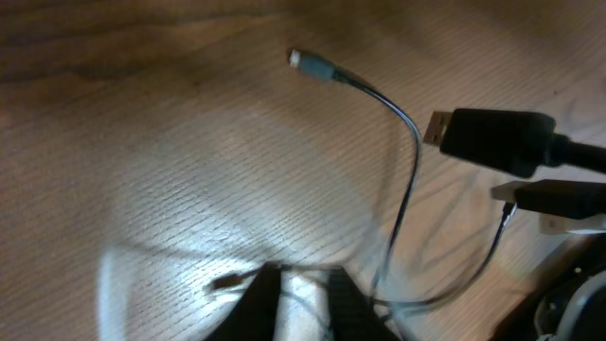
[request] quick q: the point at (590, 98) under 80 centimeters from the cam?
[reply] yes
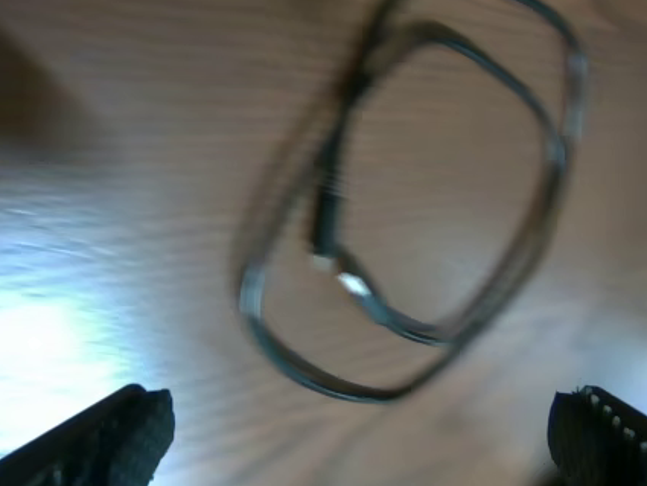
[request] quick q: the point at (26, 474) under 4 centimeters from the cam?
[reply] no
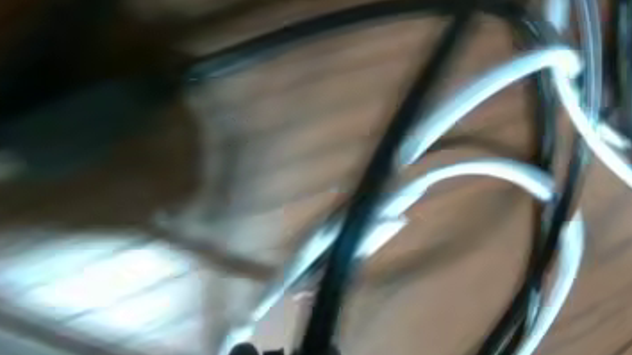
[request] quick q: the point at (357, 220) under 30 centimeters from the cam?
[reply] yes
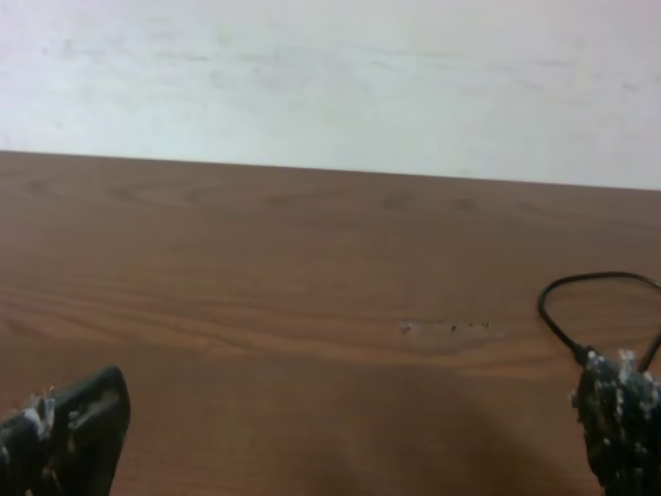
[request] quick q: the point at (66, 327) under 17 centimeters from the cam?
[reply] no
